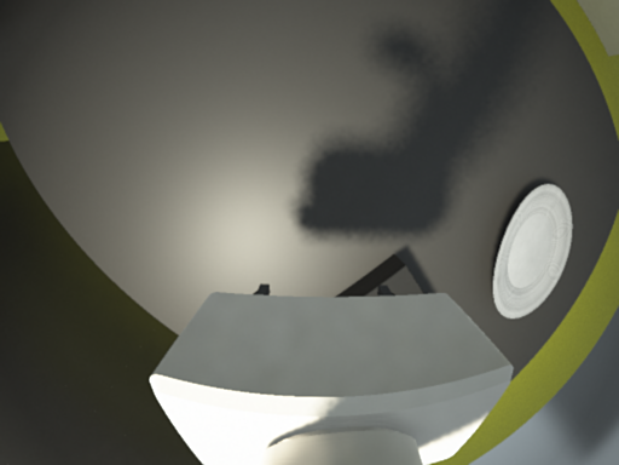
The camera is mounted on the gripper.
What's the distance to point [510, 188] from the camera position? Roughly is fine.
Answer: Its depth is about 9 in.
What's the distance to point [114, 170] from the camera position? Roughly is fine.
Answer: Its depth is about 8 in.
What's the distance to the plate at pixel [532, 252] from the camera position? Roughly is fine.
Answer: Its depth is about 10 in.
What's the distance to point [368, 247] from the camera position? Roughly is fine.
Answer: Its depth is about 9 in.
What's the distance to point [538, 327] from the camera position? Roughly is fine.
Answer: Its depth is about 12 in.
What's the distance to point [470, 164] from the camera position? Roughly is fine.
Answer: Its depth is about 9 in.
